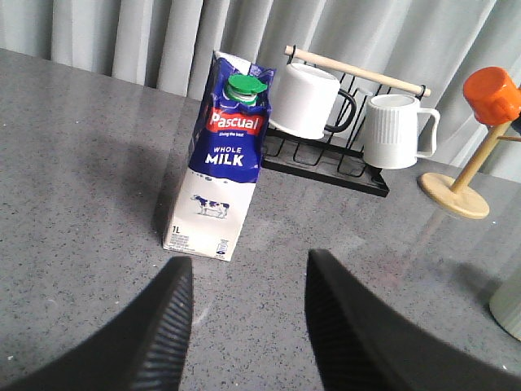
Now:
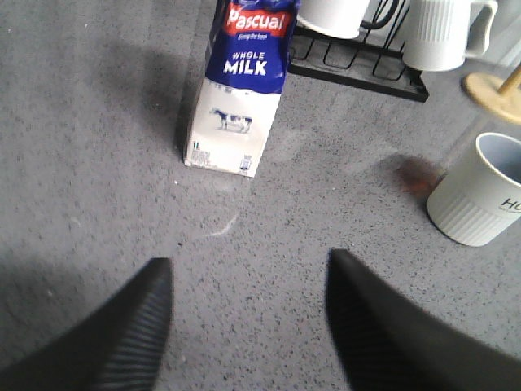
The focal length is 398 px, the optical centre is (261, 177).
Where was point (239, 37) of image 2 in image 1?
[220, 134]
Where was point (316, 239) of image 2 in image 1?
[290, 323]
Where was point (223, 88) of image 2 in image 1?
[204, 177]
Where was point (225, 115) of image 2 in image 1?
[204, 201]
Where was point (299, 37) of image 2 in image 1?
[272, 138]
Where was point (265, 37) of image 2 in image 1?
[242, 134]
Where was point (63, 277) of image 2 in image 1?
[35, 358]
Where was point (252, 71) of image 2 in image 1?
[231, 162]
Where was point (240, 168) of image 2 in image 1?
[217, 252]
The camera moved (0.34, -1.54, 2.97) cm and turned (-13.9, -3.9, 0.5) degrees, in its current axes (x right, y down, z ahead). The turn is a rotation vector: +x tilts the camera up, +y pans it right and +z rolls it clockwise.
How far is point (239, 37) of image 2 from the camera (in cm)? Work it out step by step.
Same point in image 1: (220, 134)
Lens distortion: small
Without the rotation = (220, 134) rotated by (13.9, 3.9, -0.5) degrees = (245, 32)
Parallax in x = 245 - 239 = 6 px, too small to triangulate
Depth ≈ 30.0 cm
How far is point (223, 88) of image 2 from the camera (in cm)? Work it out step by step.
Same point in image 1: (204, 177)
Lens distortion: small
Without the rotation = (204, 177) rotated by (13.9, 3.9, -0.5) degrees = (230, 79)
Parallax in y = 79 - 88 = -9 px, too small to triangulate
Depth ≈ 32.7 cm
